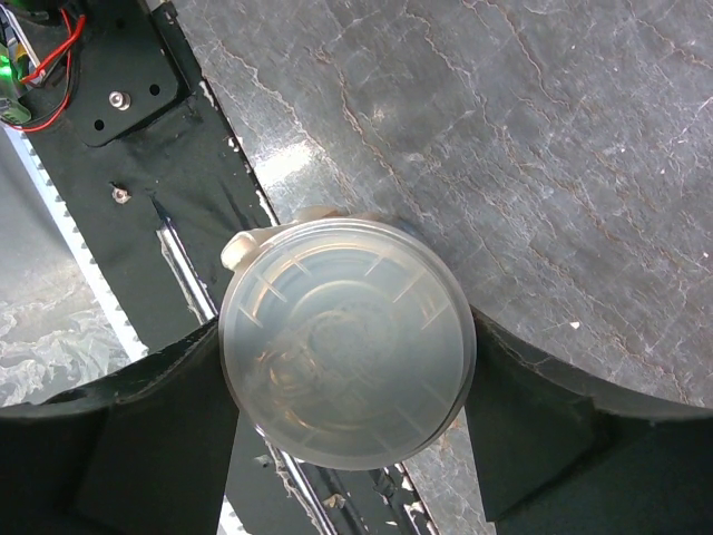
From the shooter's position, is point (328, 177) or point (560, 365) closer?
point (560, 365)

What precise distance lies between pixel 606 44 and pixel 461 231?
117 millimetres

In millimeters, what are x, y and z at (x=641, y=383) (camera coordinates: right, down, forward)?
(157, 64, 237)

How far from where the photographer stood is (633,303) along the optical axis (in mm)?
232

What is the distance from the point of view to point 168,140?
0.826ft

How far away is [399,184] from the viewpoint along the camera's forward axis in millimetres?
240

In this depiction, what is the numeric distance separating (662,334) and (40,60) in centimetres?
38.2

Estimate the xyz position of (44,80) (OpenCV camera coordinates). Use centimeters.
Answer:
(-18.2, -10.9, 25.1)

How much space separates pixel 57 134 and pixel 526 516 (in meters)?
0.302

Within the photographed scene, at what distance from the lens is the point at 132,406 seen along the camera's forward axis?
0.071 m

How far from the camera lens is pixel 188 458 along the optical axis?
94mm

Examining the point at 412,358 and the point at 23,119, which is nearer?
the point at 412,358

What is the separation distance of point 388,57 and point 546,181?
4.20 inches

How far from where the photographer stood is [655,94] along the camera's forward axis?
21.6cm

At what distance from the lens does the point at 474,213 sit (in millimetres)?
236

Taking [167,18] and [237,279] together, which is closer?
[237,279]

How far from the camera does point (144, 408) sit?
74 mm

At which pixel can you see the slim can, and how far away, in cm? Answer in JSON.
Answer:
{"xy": [345, 368], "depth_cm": 10.8}
